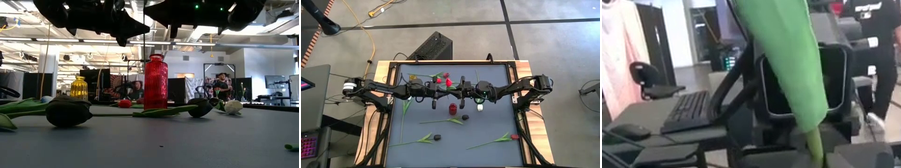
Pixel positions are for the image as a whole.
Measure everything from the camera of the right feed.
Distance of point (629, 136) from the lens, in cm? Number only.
88.5
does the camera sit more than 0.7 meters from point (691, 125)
Yes.
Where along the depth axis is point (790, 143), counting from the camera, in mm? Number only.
181
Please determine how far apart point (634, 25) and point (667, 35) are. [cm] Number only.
67.9
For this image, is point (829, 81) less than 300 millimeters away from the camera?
Yes.
